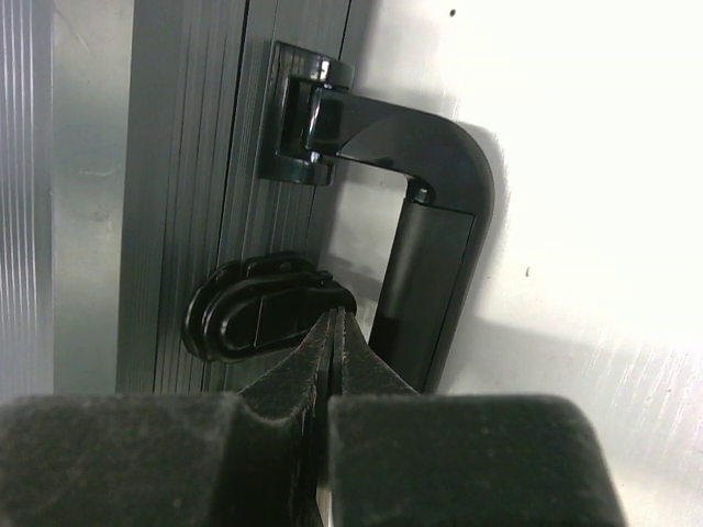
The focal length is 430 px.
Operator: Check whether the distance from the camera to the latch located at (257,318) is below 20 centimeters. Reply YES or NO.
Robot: YES
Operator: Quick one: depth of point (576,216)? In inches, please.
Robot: 4.9 inches
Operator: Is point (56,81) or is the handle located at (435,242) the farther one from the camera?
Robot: the handle located at (435,242)
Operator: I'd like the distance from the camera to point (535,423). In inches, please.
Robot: 1.3 inches
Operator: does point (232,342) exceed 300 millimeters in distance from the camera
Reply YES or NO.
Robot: NO
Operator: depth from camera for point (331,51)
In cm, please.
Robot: 14.3 centimeters
